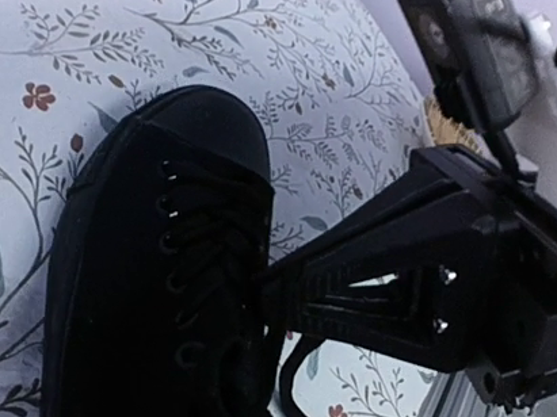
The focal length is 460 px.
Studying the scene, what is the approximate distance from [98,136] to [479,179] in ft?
0.545

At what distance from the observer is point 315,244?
0.520ft

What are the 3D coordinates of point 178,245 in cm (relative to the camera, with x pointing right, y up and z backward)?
(-3.7, -1.3, -16.6)

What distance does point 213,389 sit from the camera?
5.93 inches

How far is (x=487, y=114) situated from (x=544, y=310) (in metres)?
0.061

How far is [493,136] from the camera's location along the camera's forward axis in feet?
0.461

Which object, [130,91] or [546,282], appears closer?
[546,282]

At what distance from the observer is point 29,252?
15.9 centimetres

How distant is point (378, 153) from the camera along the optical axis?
1.384ft

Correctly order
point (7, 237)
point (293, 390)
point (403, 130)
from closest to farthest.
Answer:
point (7, 237) → point (293, 390) → point (403, 130)

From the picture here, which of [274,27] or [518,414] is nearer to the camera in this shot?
[274,27]

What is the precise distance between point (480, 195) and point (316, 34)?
1.125 ft

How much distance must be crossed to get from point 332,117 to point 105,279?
0.278 metres

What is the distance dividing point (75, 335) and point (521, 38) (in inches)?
6.41

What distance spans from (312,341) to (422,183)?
0.388 feet

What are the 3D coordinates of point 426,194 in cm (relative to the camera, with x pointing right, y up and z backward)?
(5.1, 0.5, -15.6)

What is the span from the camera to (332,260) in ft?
0.490

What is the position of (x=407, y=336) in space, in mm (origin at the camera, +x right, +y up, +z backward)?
(47, -46, -158)

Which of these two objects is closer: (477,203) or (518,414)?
(477,203)

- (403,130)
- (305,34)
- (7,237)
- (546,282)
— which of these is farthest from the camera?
(403,130)

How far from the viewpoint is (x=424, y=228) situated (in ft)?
0.465

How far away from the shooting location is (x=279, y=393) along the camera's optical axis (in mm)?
217

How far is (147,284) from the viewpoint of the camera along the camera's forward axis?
0.155m
